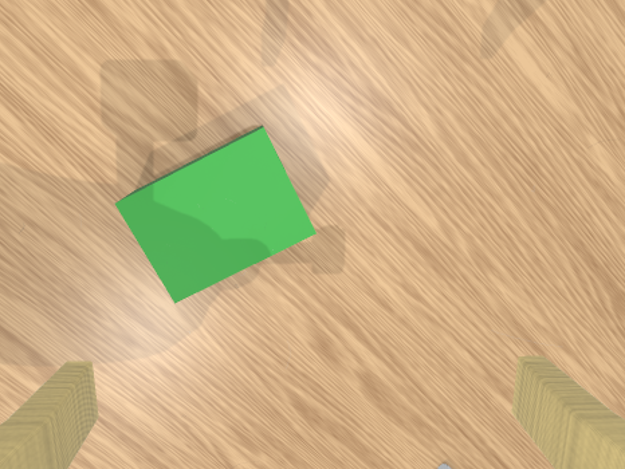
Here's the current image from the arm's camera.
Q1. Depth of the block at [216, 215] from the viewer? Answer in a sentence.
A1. Looking through the camera, the block at [216, 215] is about 225 mm away.

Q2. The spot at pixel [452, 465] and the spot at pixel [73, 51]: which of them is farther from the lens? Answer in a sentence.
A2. Ranking the spot at pixel [452, 465] and the spot at pixel [73, 51] by depth, the farther comes out as the spot at pixel [452, 465].

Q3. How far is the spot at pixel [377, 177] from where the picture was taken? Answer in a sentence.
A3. Along the camera's viewing axis, the spot at pixel [377, 177] is 269 mm out.

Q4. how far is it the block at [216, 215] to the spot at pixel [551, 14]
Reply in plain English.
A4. Straight-line distance, the block at [216, 215] to the spot at pixel [551, 14]: 205 mm.

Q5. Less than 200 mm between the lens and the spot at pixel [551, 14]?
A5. no

